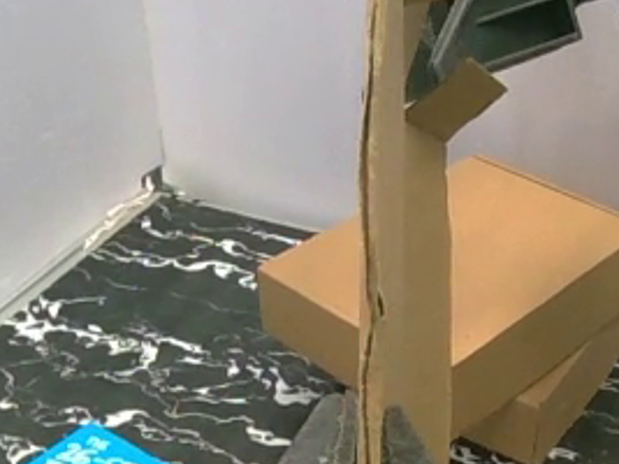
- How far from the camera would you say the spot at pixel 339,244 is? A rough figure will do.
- approx. 71 cm
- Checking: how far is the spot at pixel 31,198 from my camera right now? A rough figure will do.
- approx. 91 cm
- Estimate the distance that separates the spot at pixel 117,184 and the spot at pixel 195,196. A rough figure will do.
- approx. 11 cm
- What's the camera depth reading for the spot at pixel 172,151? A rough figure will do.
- approx. 109 cm
